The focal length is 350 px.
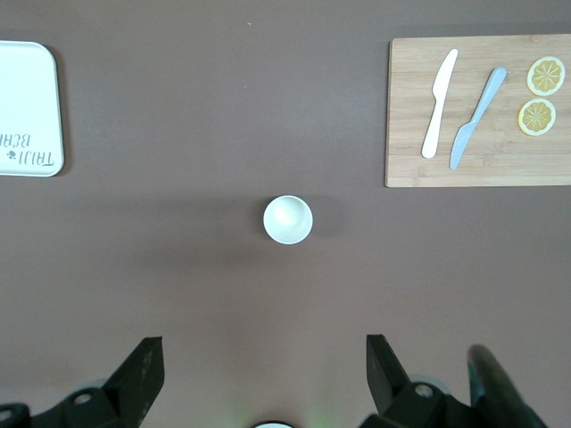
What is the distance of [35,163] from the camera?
1.973 feet

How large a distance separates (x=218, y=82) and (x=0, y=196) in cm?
44.7

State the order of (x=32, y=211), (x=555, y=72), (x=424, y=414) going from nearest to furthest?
(x=424, y=414), (x=555, y=72), (x=32, y=211)

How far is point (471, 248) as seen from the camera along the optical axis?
61.9 centimetres

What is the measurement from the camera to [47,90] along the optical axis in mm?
579

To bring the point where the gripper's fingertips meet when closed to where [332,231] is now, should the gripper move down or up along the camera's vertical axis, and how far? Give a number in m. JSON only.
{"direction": "up", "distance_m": 0.031}

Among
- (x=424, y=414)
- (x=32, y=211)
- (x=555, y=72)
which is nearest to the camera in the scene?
(x=424, y=414)

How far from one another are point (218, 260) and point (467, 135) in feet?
1.583

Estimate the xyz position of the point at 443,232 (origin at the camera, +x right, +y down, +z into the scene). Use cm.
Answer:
(28.0, 3.0, 61.5)

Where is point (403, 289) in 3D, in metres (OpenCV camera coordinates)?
(0.215, 0.137, 0.637)

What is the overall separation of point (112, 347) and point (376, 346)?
27.05 inches

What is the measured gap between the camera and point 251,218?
0.618 metres

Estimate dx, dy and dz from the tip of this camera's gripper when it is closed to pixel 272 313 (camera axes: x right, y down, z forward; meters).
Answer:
(-0.017, 0.125, 0.488)

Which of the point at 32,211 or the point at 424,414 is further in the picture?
the point at 32,211

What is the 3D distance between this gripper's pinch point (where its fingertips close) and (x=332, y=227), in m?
0.465

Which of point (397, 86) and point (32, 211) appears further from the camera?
point (32, 211)

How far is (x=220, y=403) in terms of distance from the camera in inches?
27.18

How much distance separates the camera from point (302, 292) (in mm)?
642

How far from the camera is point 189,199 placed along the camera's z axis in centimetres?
61.4

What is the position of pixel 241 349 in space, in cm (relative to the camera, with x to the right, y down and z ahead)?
(-8.9, 26.1, 66.7)

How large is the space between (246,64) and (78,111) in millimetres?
302

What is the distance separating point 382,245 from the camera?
62.3 centimetres

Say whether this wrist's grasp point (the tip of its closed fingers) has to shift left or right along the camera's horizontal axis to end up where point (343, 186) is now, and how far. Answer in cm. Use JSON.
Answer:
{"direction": "right", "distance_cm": 10.9}

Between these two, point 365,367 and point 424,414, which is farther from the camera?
point 365,367

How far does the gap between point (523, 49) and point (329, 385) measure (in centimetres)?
68.1

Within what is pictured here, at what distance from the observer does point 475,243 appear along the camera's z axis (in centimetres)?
61.8

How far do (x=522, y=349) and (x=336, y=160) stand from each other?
1.672 feet
